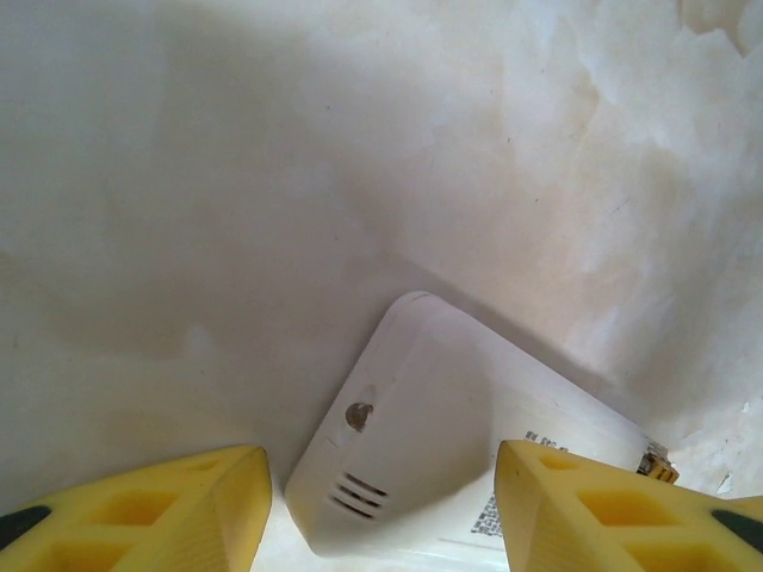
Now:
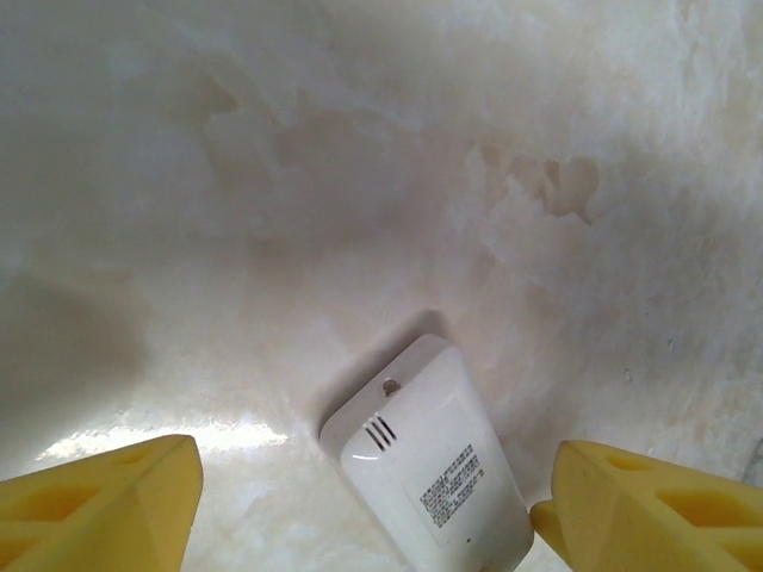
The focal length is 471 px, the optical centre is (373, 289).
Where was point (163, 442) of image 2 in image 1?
on the gripper
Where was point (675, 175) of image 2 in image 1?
out of view
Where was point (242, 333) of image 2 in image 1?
[163, 183]
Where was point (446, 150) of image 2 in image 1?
out of view
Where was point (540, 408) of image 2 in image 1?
[654, 336]
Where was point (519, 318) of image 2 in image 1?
[631, 198]
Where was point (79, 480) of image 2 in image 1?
on the gripper
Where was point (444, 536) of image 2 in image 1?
hidden
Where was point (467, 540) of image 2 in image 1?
hidden
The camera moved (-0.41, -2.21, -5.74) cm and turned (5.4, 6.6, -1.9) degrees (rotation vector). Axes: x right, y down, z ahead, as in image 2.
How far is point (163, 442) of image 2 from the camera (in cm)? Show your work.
Same point in image 1: it moves with the camera, so can't triangulate
Estimated depth: about 8.6 cm
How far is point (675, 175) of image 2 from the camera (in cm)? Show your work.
Same point in image 1: out of view, so can't triangulate
Estimated depth: about 24.7 cm
